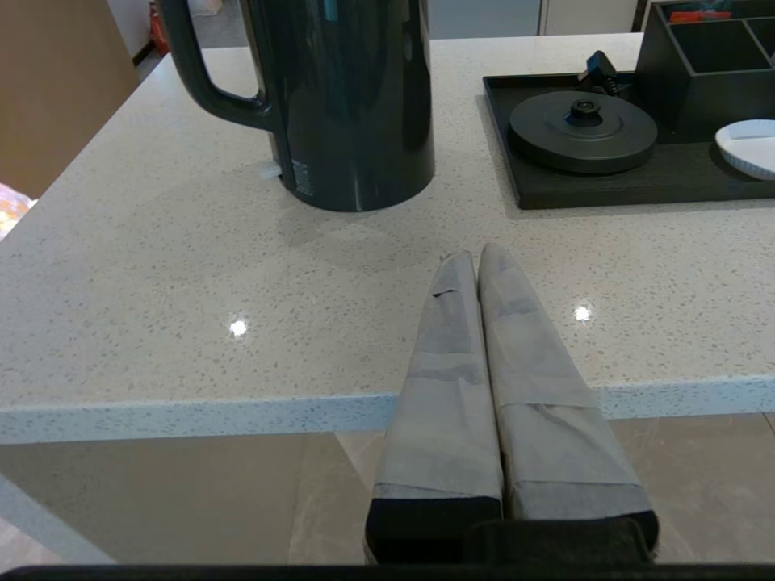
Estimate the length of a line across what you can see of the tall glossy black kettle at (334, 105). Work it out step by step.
Real size ≈ 16.7 cm
Opposite edges: (200, 105), (430, 105)
Size in the image = 430 - 200 = 230 px
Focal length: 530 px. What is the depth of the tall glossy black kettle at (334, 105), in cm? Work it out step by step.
Depth = focal length * real size / size in the image = 530 * 16.7 / 230 = 38.5 cm
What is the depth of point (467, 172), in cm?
48.5
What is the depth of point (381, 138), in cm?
39.3
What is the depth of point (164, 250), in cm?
41.4
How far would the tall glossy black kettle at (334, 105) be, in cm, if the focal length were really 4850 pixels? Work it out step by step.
Depth = focal length * real size / size in the image = 4850 * 16.7 / 230 = 352.2 cm
